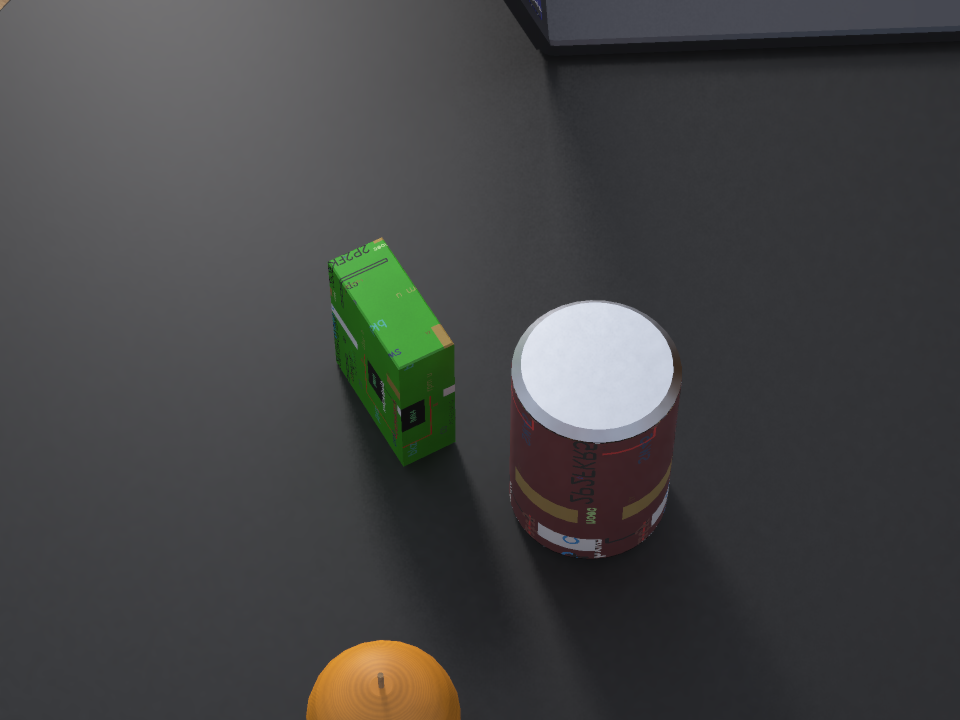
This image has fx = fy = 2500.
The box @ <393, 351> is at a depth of 111 cm.
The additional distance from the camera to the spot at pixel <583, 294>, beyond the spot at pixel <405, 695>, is 19 cm.
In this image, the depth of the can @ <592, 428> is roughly 106 cm.
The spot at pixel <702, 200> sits 127 cm from the camera.
